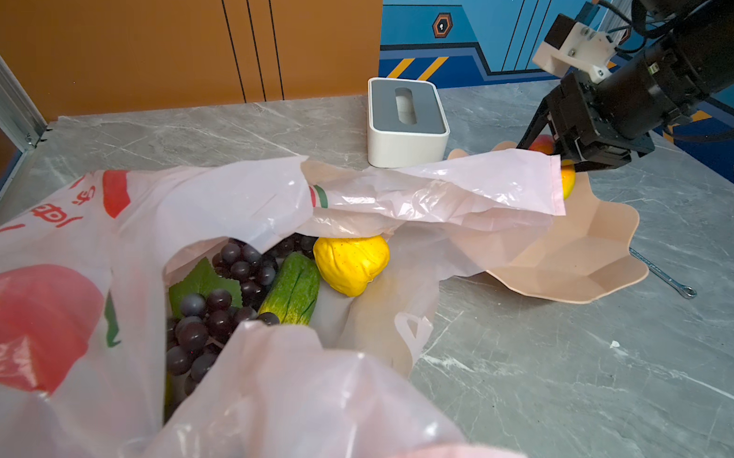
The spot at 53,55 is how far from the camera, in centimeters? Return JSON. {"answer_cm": 52.2}
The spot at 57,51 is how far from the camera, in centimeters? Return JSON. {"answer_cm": 52.0}
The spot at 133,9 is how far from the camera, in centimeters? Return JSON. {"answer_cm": 51.4}
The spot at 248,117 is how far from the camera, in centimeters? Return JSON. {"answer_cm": 58.7}
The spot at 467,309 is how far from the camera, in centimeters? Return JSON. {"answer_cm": 34.7}
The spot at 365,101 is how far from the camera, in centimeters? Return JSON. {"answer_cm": 65.9}
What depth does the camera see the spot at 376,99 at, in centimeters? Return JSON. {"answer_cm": 53.8}
